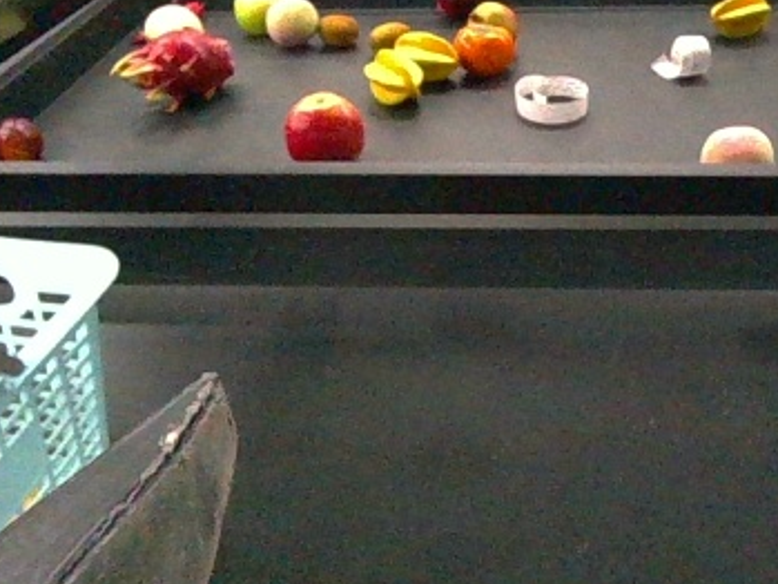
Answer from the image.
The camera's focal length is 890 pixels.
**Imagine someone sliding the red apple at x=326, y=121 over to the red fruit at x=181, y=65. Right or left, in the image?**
left

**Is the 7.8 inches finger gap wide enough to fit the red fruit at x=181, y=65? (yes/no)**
yes

